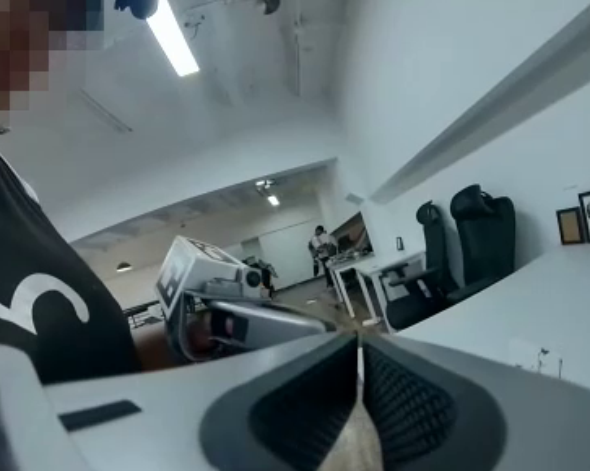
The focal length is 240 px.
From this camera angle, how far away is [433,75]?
958 mm

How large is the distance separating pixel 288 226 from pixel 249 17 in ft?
11.619

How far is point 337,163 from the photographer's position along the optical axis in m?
2.936

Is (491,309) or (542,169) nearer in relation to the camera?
(491,309)

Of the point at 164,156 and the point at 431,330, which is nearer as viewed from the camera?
the point at 431,330

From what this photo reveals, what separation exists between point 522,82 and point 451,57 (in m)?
0.355

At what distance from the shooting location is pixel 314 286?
15.522 feet

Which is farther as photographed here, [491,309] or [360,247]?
[360,247]

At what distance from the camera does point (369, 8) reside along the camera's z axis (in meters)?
1.280

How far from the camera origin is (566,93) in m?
0.427

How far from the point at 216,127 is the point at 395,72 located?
233.3 centimetres

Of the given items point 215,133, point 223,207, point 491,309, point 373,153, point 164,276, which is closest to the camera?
point 164,276

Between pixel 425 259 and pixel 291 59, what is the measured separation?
2.528 metres

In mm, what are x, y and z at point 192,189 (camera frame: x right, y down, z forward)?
(-1216, -522, 2928)

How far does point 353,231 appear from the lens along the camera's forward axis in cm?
416.8

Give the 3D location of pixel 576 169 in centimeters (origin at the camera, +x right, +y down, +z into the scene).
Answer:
(98.3, -22.8, 48.8)

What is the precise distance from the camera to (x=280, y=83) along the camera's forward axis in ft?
9.437

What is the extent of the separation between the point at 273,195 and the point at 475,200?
417.7cm

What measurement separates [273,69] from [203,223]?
128.88 inches

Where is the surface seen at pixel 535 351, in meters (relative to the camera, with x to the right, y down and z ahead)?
(0.262, 0.146, 0.182)

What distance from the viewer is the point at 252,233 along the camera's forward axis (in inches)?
192.75

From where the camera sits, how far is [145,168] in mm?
2986

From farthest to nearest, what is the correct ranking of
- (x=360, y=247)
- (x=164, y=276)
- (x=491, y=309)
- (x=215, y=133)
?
(x=360, y=247)
(x=215, y=133)
(x=491, y=309)
(x=164, y=276)
